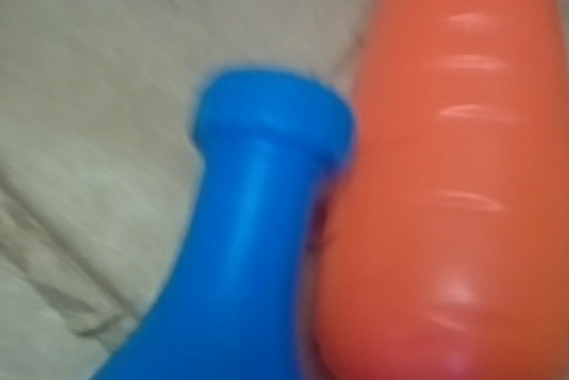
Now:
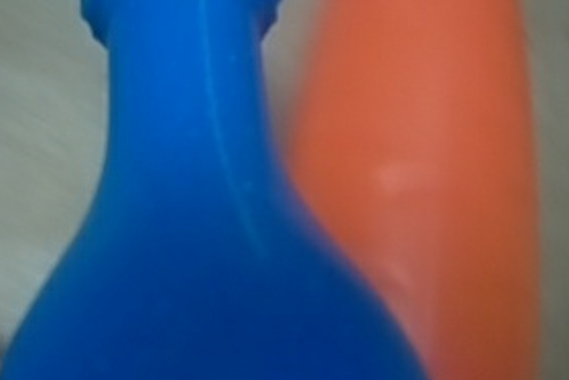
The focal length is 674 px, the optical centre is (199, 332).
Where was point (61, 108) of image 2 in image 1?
[125, 19]
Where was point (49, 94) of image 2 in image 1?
[115, 6]
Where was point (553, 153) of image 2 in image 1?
out of view
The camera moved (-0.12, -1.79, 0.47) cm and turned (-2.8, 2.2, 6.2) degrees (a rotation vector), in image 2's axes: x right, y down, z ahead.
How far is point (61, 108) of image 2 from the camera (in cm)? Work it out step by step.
In image 1: (125, 19)
Lens distortion: small
Without the rotation = (125, 19) rotated by (2.8, -2.2, -6.2) degrees = (60, -12)
Disparity in y = -12 - 108 = -120 px
Pixels from centre = -12 - 332 = -344 px
Depth = (focal length * move down - pixels from centre * move ahead) / disparity = (674 * (-1.79) - (-344) * 0.47) / (-120) = (-1206.46 - (-161.68)) / (-120) = -1044.78 / (-120) = 8.7 cm
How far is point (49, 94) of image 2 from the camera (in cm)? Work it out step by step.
In image 1: (115, 6)
Lens distortion: too large to triangulate
Depth by eye: about 8.4 cm
